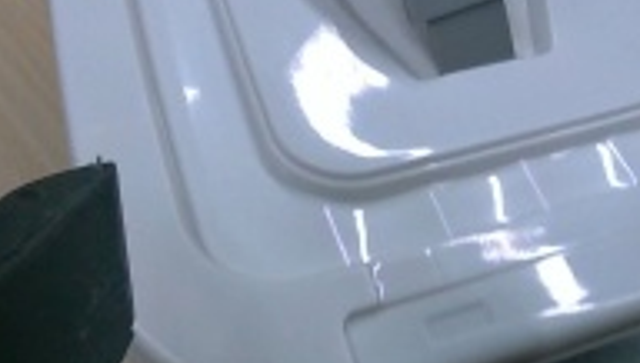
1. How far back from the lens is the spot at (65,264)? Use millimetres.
about 75 mm
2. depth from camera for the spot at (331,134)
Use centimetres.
about 14.2 cm
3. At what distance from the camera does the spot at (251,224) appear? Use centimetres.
about 13.7 cm
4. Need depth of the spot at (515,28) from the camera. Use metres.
about 0.160 m
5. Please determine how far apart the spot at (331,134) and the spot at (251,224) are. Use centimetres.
about 2.3 cm
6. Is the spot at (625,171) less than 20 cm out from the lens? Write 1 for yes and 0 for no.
1
